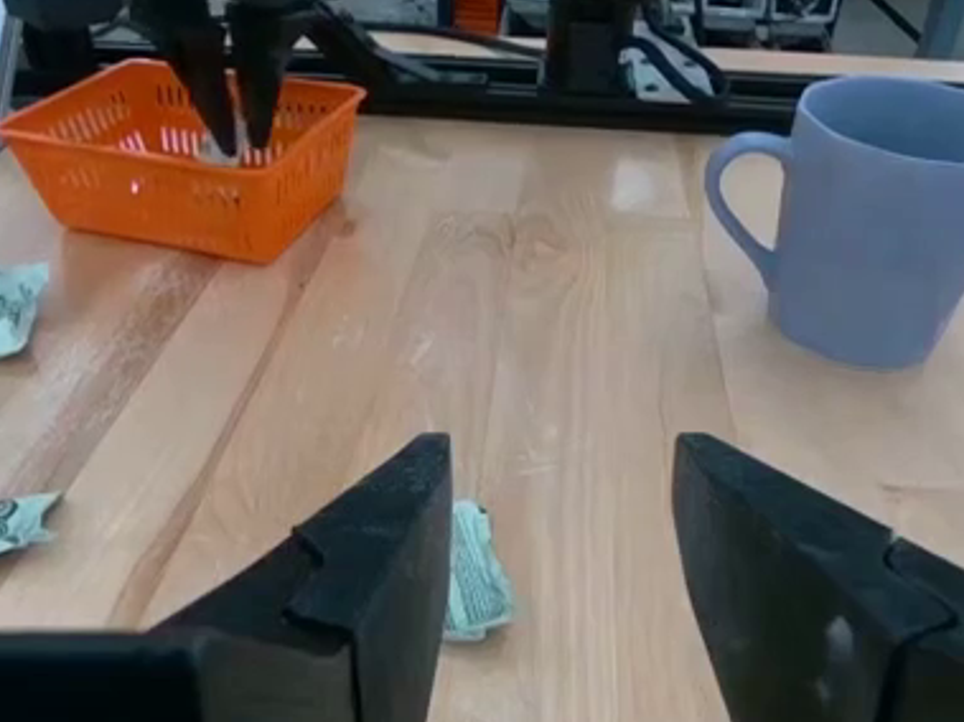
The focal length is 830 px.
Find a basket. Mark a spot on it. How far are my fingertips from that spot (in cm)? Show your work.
Where the fingertips would meet: pixel (560, 466), depth ≈ 10.9 cm
Basket: pixel (184, 194), depth ≈ 37.7 cm
Ahead = object depth - fingertip depth = 37.7 - 10.9 = 26.8 cm
Right of the fingertips ≈ -14.6 cm
Down from the fingertips ≈ -7.9 cm
Straight-line distance = √(ahead² + right² + down²) = √(26.8² + (-14.6)² + (-7.9)²) = 31.5 cm
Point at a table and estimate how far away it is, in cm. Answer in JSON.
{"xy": [565, 547], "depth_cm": 26.7}
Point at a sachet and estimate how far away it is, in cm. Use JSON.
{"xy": [471, 570], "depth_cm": 25.5}
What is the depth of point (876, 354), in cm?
33.7
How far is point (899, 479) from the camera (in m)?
0.293
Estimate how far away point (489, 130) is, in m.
0.538
